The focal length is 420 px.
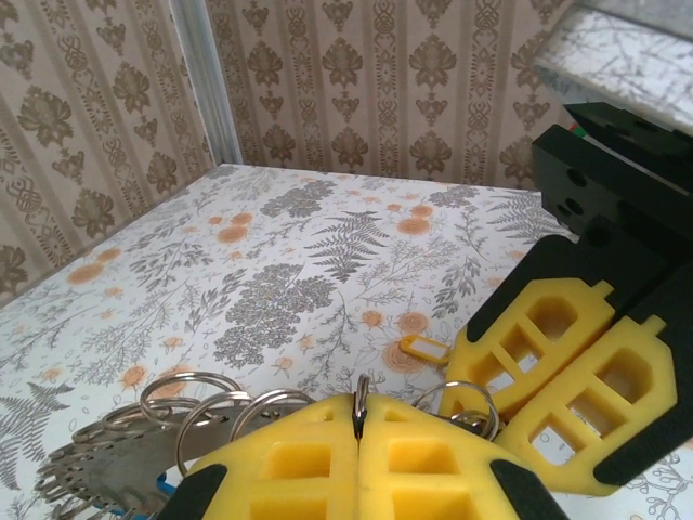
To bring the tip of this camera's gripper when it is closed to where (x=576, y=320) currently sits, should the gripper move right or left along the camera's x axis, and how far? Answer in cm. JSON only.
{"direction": "right", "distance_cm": 5.6}

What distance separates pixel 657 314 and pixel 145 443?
13.3 centimetres

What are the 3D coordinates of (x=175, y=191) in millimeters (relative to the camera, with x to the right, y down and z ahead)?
(-302, -121, 730)

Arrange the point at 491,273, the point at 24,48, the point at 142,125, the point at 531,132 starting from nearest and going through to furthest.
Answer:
1. the point at 491,273
2. the point at 24,48
3. the point at 531,132
4. the point at 142,125

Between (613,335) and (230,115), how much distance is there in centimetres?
79.1

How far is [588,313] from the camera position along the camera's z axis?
106 mm

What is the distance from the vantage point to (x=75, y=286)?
492 mm

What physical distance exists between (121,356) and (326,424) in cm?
38.4

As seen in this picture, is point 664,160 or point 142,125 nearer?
point 664,160

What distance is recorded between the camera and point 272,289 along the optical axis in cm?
45.5

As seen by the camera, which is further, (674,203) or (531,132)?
(531,132)

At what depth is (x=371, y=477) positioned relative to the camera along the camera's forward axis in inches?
2.36

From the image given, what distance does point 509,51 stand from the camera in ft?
1.81

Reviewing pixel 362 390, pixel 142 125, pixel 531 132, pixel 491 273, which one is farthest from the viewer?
pixel 142 125

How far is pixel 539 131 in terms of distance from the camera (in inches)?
23.38

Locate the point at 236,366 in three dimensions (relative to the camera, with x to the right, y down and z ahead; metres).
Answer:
(-0.100, 0.093, 0.370)

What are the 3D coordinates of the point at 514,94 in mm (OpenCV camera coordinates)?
(228, -229, 579)

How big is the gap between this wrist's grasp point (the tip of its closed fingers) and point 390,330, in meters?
0.30

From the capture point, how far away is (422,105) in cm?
63.8

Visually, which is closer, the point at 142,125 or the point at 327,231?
the point at 327,231

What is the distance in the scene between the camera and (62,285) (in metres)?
0.50

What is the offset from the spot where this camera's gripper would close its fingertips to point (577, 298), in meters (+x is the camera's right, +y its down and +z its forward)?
(0.057, -0.025, 0.015)

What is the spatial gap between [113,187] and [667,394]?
69.2 cm

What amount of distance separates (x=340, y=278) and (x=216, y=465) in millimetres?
399

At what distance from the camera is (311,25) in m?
0.64

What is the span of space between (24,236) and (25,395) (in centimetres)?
24.8

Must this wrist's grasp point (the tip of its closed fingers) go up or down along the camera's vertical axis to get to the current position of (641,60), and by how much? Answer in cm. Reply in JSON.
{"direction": "up", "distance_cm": 6.4}
